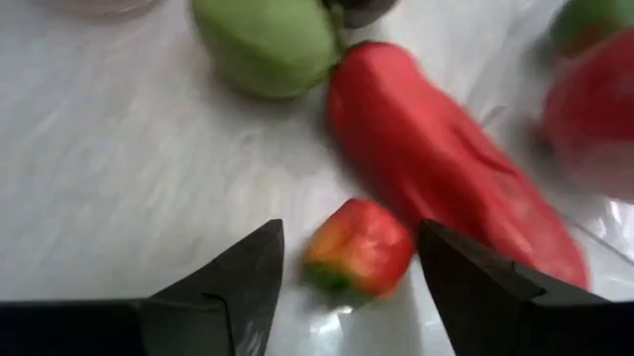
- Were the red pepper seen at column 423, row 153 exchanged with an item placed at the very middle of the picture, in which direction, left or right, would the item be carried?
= right
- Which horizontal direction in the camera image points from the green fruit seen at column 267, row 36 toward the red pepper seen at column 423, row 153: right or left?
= right
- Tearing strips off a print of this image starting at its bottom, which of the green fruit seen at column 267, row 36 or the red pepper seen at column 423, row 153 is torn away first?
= the red pepper
